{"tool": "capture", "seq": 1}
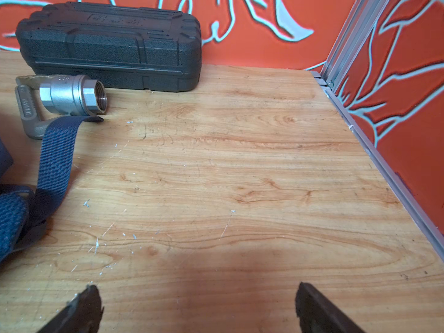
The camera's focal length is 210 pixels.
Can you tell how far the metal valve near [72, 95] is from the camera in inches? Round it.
around 9 inches

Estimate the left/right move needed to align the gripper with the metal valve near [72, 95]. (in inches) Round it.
left 6 inches

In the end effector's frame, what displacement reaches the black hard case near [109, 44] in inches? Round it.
left 4 inches, up 4 inches, forward 10 inches

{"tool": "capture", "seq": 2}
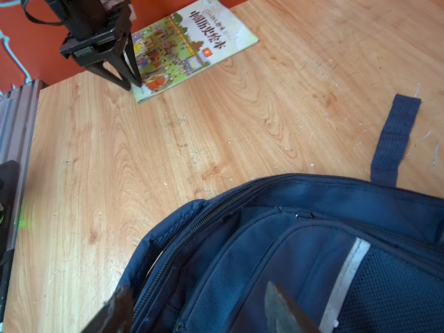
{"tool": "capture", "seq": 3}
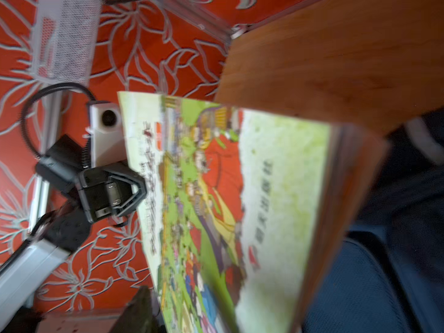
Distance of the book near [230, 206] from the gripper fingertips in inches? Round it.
around 2 inches

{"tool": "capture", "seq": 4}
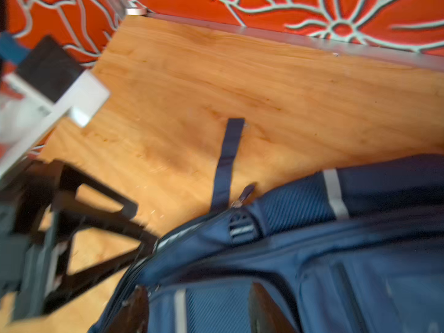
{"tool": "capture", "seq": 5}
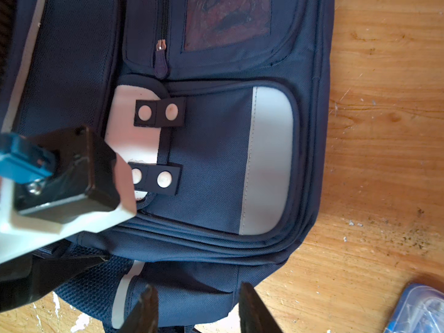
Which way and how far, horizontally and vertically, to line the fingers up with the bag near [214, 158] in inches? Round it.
right 1 inch, up 1 inch

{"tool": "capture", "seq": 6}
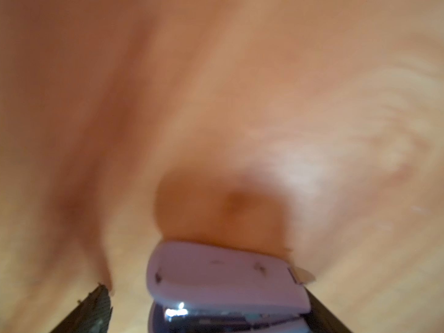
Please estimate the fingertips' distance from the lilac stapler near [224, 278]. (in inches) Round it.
around 1 inch

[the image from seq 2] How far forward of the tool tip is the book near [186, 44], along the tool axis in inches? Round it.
around 16 inches

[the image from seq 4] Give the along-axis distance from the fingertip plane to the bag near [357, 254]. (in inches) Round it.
around 2 inches

